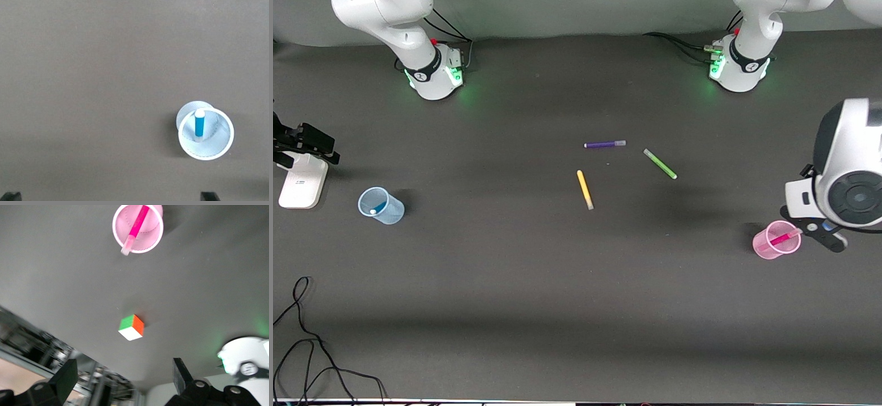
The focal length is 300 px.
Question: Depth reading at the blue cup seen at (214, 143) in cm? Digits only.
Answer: 55.3

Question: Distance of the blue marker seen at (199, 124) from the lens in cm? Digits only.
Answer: 50.6

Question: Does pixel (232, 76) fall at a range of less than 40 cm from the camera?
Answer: no

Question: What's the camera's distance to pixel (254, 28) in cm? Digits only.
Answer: 56.5

